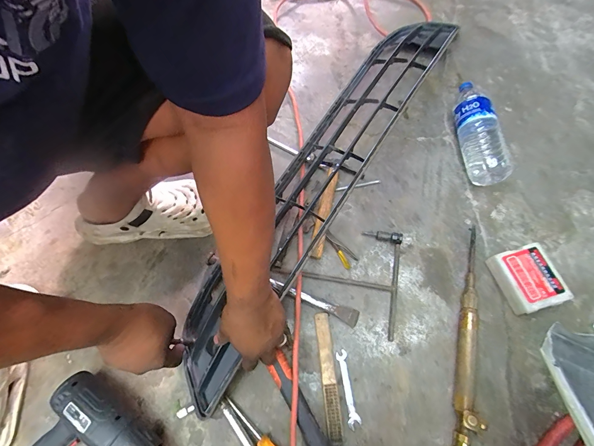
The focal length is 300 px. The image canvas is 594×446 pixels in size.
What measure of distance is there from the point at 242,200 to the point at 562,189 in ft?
2.339

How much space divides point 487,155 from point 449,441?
0.526 metres

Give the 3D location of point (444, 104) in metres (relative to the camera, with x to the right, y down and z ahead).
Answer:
(0.364, -0.293, 0.740)

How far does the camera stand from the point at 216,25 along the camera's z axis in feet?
0.693

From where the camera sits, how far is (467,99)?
26.55 inches

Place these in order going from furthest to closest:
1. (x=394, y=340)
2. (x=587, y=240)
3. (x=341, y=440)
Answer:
(x=587, y=240), (x=394, y=340), (x=341, y=440)

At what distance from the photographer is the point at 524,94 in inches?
30.23

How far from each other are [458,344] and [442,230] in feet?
0.717

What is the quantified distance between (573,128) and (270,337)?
2.774 ft

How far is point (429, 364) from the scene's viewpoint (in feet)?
1.699

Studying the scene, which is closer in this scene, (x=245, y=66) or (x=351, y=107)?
(x=245, y=66)

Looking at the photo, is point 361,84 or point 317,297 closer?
point 317,297

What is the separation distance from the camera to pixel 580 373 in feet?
0.904

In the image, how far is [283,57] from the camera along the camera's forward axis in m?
0.343

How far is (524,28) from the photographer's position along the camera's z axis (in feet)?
2.921

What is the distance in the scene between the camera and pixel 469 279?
1.847ft

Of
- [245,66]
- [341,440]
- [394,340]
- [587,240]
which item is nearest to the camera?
[245,66]

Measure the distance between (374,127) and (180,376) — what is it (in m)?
0.694

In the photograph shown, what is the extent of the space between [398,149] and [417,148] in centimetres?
4.5

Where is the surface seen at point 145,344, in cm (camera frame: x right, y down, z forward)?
(-20.2, 16.1, 39.9)

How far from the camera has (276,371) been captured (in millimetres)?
500

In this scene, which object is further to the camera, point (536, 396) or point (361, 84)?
point (361, 84)

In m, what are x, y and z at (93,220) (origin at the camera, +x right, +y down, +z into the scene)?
(-0.393, -0.005, 0.578)
